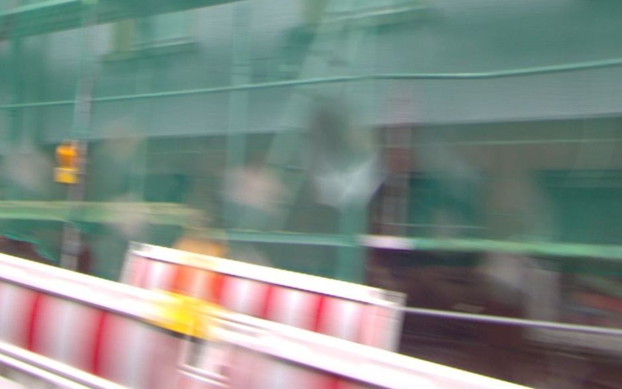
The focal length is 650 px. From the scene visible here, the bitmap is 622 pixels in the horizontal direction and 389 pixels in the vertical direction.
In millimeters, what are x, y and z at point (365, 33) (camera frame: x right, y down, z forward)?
(354, -1012, 4308)

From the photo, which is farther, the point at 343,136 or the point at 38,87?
the point at 38,87

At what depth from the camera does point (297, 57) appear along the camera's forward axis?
18.7 ft

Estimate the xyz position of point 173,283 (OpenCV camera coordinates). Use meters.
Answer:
(-1.01, 0.63, 4.73)

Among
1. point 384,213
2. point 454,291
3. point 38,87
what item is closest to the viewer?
point 454,291

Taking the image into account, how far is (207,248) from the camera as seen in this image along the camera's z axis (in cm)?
224

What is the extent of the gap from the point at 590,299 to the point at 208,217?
3.02 meters

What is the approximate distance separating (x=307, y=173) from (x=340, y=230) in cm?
60

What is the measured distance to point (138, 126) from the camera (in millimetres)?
6565

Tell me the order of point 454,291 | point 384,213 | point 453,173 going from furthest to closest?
point 384,213 > point 454,291 > point 453,173

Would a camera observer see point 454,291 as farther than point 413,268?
Yes

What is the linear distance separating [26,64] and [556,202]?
561 centimetres

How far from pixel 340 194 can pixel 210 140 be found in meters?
1.43

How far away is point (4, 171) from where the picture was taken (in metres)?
7.40

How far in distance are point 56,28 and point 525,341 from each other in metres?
4.70

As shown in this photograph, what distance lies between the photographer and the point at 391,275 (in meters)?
4.80

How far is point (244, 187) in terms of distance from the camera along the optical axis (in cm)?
540

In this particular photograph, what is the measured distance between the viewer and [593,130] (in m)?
4.28

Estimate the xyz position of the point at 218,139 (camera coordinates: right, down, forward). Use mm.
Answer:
(-801, -450, 5558)

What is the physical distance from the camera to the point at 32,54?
7.07 meters

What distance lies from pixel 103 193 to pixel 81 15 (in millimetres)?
1630

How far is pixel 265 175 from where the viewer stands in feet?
18.2

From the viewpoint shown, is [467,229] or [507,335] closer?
[507,335]
